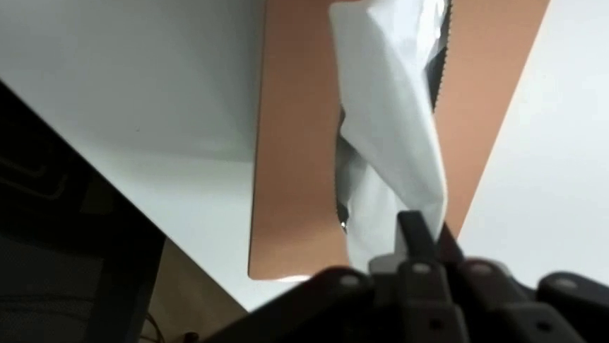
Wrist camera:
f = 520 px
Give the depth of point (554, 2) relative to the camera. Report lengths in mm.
approximately 332mm

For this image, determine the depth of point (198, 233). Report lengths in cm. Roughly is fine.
approximately 44cm

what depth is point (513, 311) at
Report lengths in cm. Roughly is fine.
approximately 10cm

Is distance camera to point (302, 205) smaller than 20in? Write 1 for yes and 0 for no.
1

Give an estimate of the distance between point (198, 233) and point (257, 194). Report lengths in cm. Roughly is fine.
approximately 19cm

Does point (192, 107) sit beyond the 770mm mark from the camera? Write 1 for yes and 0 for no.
0

